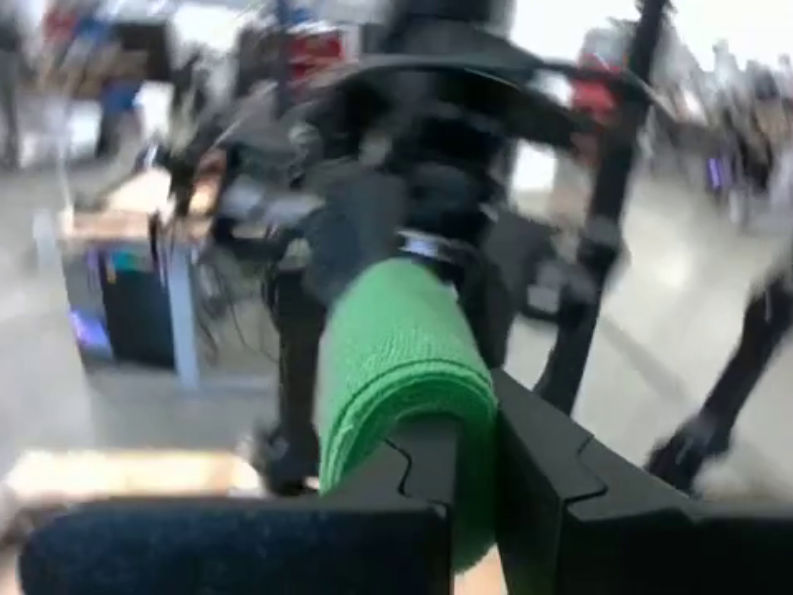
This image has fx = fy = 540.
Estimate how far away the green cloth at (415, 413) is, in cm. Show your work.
Actual span ≈ 3.0 cm
Edge pixels: (320, 411), (495, 416)
Span in pixels = √((495 - 320)² + (416 - 411)²) = 175 px
Distance from the camera = focal length × actual span / span in pixels = 540 × 3.0 / 175 = 9.3 cm
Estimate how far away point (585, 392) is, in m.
2.579
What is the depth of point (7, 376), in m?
2.239
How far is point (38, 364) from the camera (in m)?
2.346
